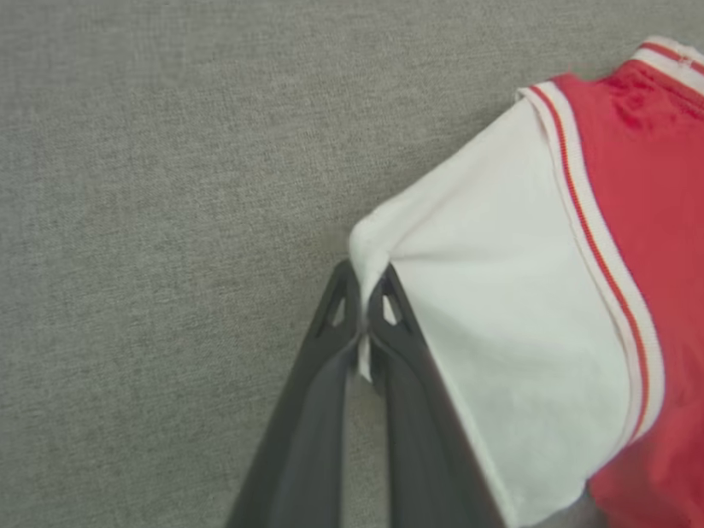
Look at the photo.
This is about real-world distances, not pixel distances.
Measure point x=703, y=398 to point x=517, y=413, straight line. about 88 mm
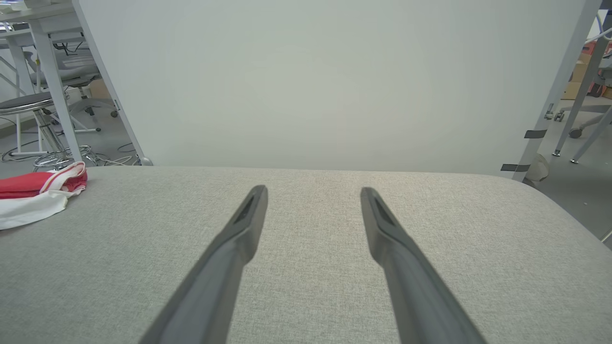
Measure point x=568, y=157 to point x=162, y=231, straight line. about 2075 mm
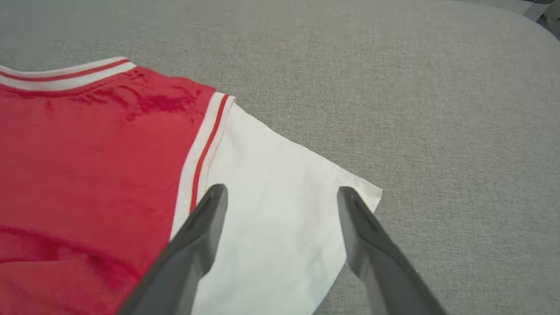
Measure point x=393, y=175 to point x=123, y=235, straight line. about 177 mm
